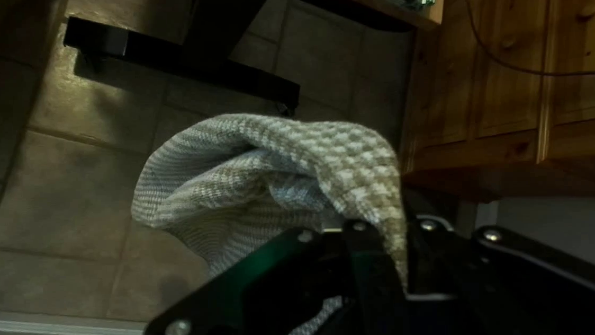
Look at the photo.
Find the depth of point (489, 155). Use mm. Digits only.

1065

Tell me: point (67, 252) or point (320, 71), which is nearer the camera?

point (67, 252)

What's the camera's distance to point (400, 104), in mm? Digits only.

1473

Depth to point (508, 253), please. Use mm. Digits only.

112

